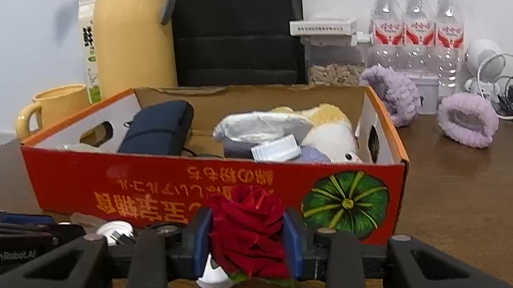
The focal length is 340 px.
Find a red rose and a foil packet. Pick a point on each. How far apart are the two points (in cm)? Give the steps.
Red rose: pixel (249, 237), depth: about 12.9 cm
Foil packet: pixel (261, 127), depth: about 28.3 cm
Difference in the image plane: about 4.7 cm
Depth difference = 28.3 - 12.9 = 15.4 cm
Straight-line distance = sqrt(difference in the image plane^2 + depth difference^2) = sqrt(4.7^2 + 15.4^2) = 16.1 cm
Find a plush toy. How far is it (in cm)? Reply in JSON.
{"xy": [332, 134], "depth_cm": 31.8}
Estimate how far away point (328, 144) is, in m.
0.304
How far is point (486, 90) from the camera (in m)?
0.539
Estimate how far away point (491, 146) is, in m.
0.376
